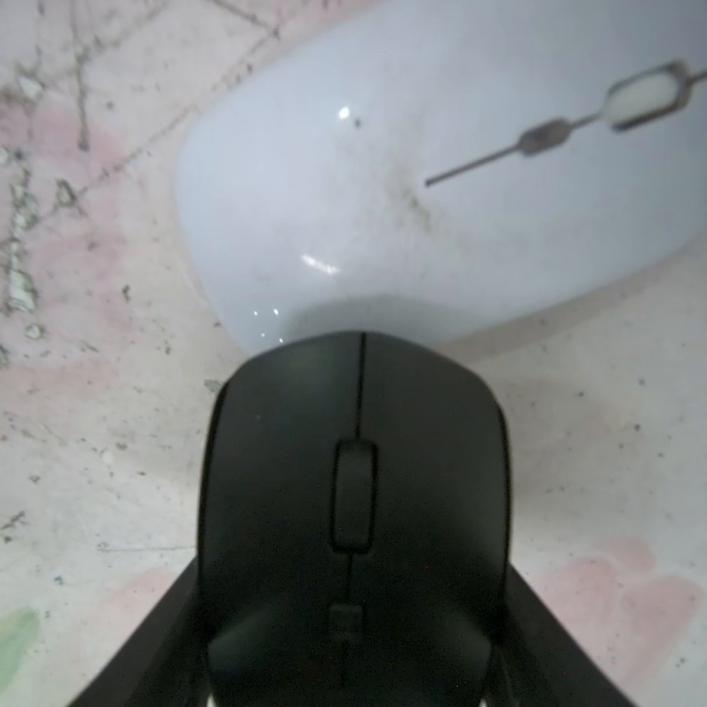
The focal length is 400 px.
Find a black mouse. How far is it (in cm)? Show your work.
Location: (355, 531)
Endpoints: (199, 519), (508, 519)
Size in the image = 508 - 199 = 309 px
True size ≈ 5.3 cm
Distance from the camera = focal length × true size / size in the image = 400 × 5.3 / 309 = 6.9 cm
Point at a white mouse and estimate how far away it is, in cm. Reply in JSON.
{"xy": [324, 239], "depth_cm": 7.3}
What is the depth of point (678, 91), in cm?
6.5
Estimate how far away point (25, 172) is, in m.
0.097
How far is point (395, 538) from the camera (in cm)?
6.5
